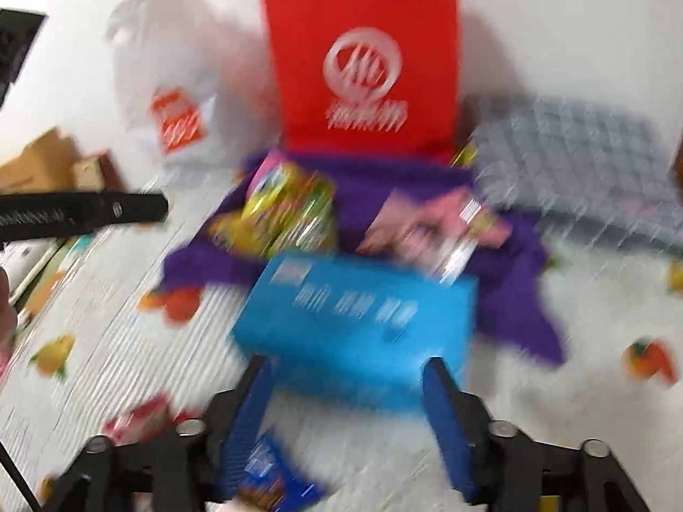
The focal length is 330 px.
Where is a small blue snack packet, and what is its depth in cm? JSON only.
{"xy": [273, 485], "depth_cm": 18.0}
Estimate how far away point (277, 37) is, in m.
0.316
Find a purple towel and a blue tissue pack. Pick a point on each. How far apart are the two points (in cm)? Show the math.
Purple towel: at (510, 314), depth ≈ 23.7 cm
Blue tissue pack: at (350, 330), depth ≈ 20.5 cm
Difference across the image ≈ 12.5 cm
Depth difference = 23.7 - 20.5 = 3.2 cm
Straight-line distance = √(difference across the image² + depth difference²) = √(12.5² + 3.2²) = 12.9 cm
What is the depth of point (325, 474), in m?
0.196
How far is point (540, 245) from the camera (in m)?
0.271
